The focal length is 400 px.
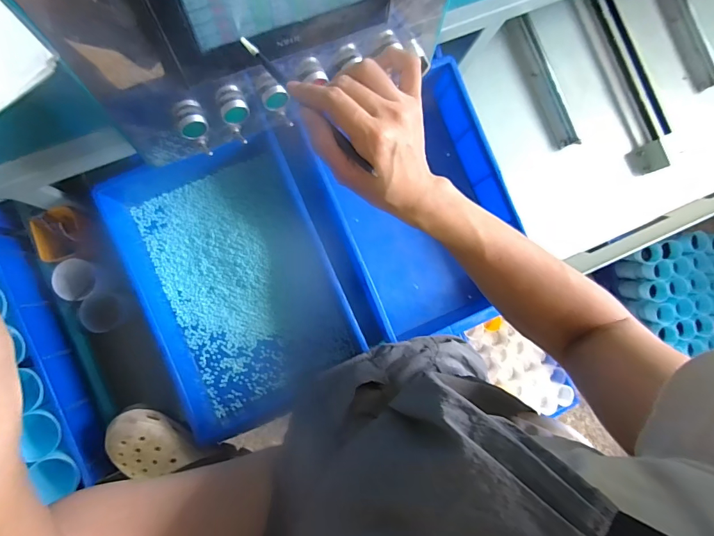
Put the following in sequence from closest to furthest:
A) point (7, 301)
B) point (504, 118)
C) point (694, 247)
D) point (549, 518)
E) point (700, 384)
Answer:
point (549, 518) → point (700, 384) → point (7, 301) → point (504, 118) → point (694, 247)

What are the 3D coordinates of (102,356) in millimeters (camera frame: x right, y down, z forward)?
(-399, 138, 611)

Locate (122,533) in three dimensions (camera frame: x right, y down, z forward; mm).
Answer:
(-180, 203, 300)

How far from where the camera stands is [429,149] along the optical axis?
0.748 metres

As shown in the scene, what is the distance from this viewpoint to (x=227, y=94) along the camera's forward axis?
0.400 meters

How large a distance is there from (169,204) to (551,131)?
750 millimetres

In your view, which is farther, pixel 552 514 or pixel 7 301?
pixel 7 301

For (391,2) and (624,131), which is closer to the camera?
(391,2)

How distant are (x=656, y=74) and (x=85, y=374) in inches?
50.73

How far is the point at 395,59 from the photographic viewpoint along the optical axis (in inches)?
12.02

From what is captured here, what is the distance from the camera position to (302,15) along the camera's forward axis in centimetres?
34.4

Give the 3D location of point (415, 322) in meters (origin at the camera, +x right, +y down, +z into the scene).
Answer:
(0.098, 0.092, 0.688)

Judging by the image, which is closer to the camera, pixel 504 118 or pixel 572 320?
pixel 572 320

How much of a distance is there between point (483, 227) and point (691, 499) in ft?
0.694

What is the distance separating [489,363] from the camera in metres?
1.265

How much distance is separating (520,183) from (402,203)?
61.5 cm

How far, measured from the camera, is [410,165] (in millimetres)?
315

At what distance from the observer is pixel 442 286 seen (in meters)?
0.702

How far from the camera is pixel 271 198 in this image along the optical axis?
2.160 ft

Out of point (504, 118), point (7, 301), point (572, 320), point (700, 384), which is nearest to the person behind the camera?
point (700, 384)

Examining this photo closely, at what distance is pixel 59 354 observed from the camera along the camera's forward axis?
1.875 feet

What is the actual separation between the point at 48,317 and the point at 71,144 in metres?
0.277

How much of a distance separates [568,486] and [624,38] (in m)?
0.980
